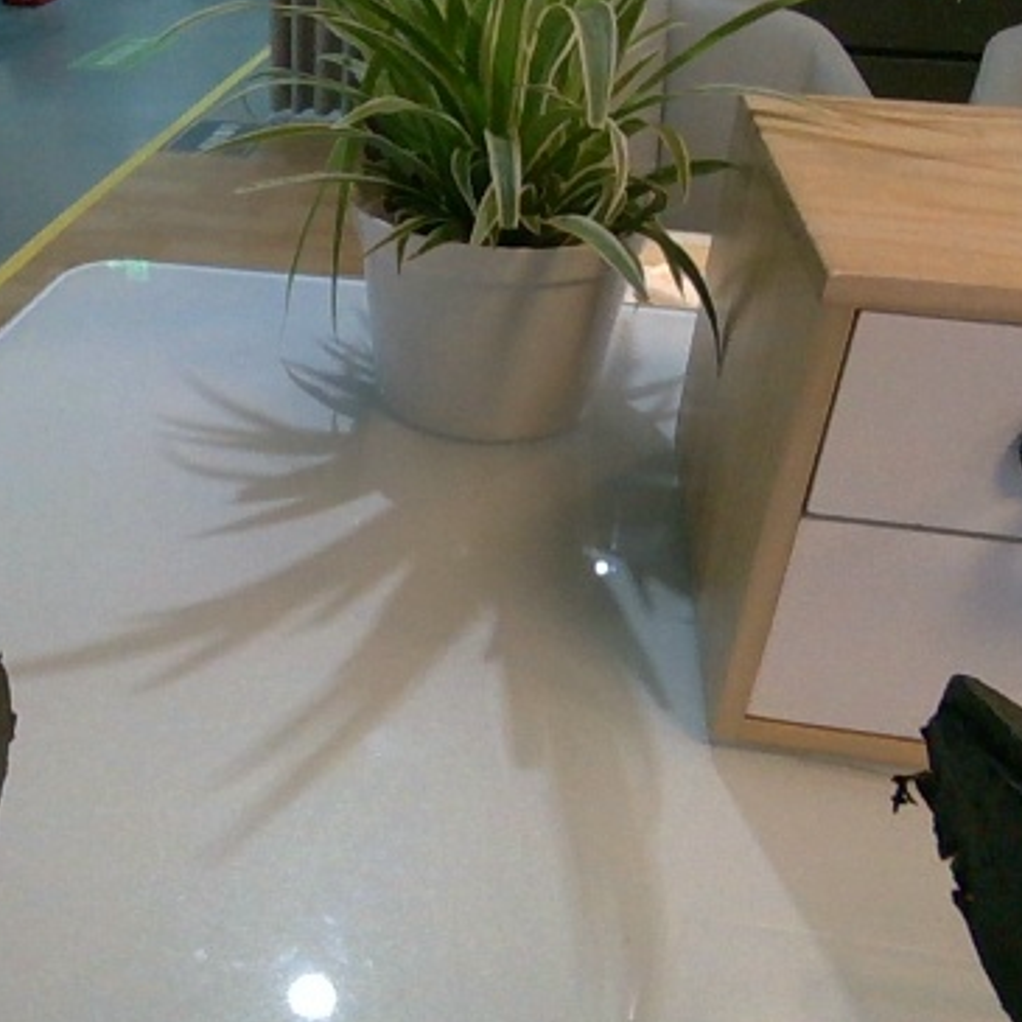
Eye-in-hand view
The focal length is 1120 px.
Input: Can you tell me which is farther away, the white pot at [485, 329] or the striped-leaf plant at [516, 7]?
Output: the white pot
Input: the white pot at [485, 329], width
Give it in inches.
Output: around 5.5 in
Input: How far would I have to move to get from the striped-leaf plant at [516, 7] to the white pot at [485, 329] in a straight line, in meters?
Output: around 0.171 m
